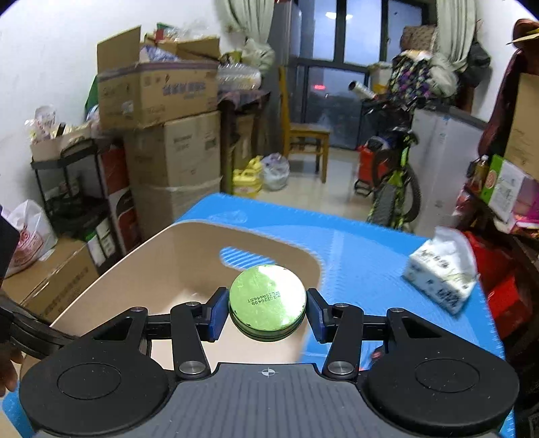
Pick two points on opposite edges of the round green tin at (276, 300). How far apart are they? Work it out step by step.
Physical size ≈ 3.8 cm
Opposite edges: (229, 300), (306, 300)
Apparent size = 306 - 229 = 77 px
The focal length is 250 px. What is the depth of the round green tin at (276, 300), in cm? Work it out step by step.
Depth = focal length * physical size / apparent size = 250 * 3.8 / 77 = 12.3 cm
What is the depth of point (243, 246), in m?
0.32
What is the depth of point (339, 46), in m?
2.28
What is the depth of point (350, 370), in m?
0.06
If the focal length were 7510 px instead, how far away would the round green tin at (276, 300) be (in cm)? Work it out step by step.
Depth = focal length * physical size / apparent size = 7510 * 3.8 / 77 = 370.6 cm
